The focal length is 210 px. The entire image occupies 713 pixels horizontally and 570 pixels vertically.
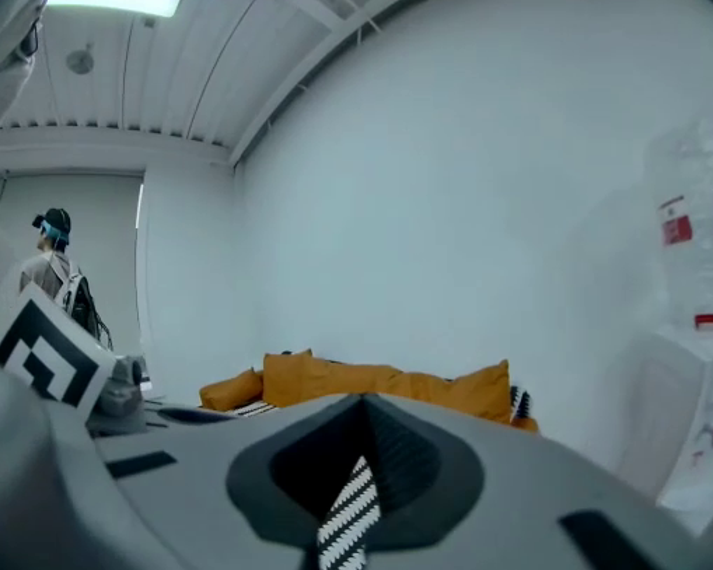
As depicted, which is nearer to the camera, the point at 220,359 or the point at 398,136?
the point at 398,136

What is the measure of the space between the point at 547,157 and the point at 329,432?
86.9 cm

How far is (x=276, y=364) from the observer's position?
3.935ft

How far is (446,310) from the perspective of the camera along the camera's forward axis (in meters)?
0.72

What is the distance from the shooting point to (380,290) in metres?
0.90

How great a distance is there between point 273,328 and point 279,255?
1.764 ft

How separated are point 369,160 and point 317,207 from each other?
402mm

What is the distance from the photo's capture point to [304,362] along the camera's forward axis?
3.519 feet

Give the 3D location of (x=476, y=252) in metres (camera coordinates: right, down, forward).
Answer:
(0.405, -0.109, 0.647)

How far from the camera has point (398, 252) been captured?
836 mm

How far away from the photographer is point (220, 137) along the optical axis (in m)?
1.76

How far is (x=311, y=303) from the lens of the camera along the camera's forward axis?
47.38 inches

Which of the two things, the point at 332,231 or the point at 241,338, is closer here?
the point at 332,231

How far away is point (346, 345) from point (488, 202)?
34.10 inches

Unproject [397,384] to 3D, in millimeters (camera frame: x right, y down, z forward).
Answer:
(145, 361, 717)

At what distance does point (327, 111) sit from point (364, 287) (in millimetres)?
1136

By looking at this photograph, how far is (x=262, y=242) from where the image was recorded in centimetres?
161.6

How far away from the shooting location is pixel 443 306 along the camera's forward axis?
72.7cm

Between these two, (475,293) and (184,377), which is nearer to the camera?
(475,293)

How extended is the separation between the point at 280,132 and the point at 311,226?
3.442 feet

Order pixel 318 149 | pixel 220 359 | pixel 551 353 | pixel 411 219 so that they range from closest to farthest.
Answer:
pixel 551 353
pixel 411 219
pixel 318 149
pixel 220 359

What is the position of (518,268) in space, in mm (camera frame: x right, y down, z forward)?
(512, -54, 564)

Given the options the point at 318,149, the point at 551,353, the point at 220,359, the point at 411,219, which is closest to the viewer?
the point at 551,353
